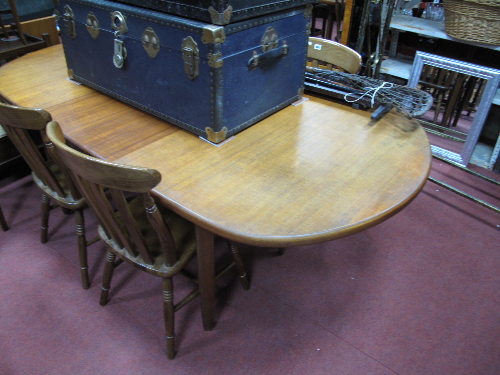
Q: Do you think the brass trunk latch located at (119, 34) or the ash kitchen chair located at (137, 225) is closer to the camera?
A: I'd say the ash kitchen chair.
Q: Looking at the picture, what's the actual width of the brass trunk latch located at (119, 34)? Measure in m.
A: I'd put it at 0.043 m.
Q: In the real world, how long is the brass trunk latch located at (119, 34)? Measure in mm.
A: Approximately 159 mm.
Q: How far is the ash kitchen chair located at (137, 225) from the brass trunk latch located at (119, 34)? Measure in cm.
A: ~56.2 cm
